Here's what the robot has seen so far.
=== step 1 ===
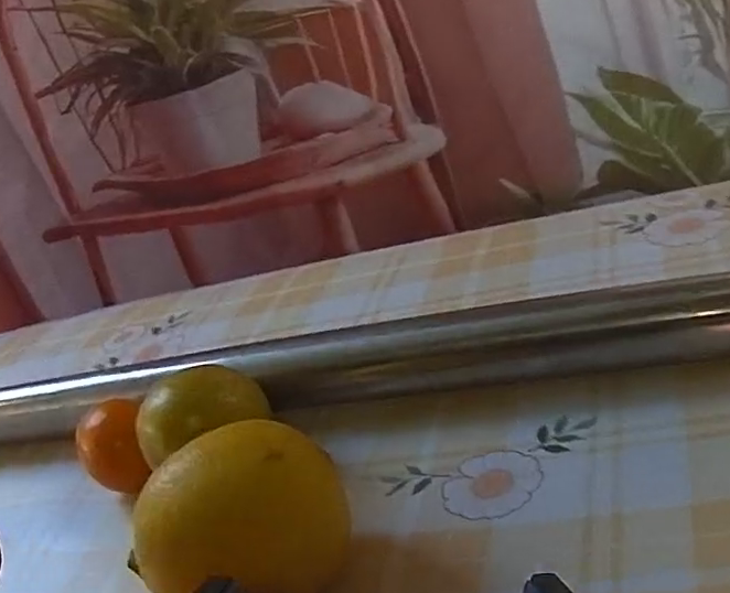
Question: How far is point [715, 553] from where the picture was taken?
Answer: 7.4 inches

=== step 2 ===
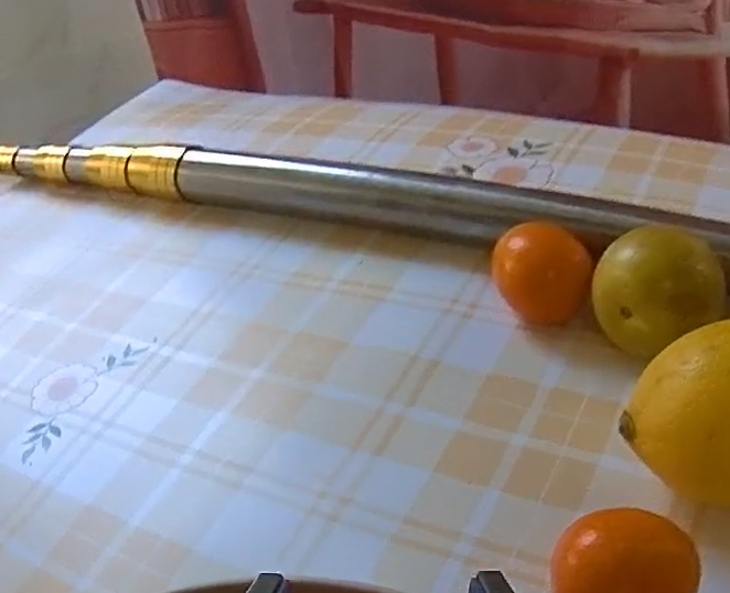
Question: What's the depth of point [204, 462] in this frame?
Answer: 11.0 inches

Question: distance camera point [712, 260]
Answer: 10.3 inches

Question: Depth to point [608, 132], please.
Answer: 17.3 inches

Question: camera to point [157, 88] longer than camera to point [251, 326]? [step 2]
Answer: yep

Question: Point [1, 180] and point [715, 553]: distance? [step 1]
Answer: 34.2 inches

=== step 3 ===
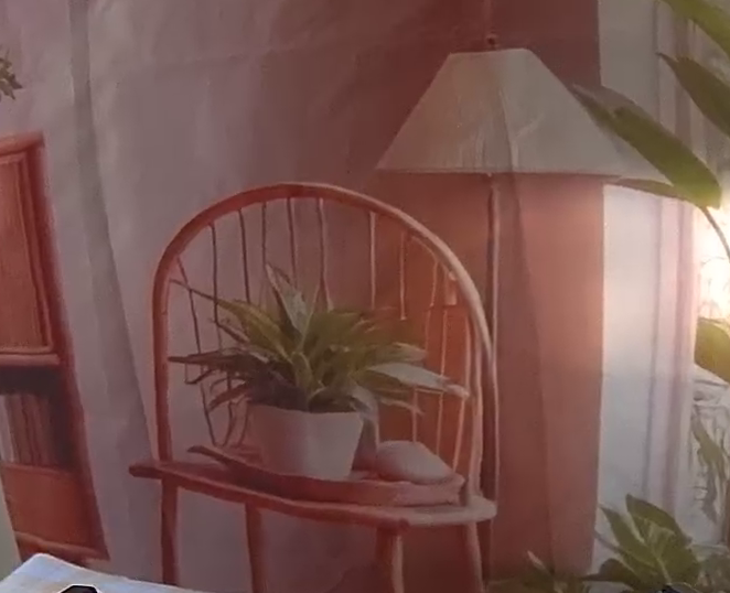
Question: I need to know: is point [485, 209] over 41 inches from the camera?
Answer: nope

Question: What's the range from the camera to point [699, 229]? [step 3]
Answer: 28.9 inches

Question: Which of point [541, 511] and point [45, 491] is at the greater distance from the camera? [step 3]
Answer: point [45, 491]

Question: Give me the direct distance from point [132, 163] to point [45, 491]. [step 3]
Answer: 19.4 inches

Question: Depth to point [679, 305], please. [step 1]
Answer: 9.7 inches

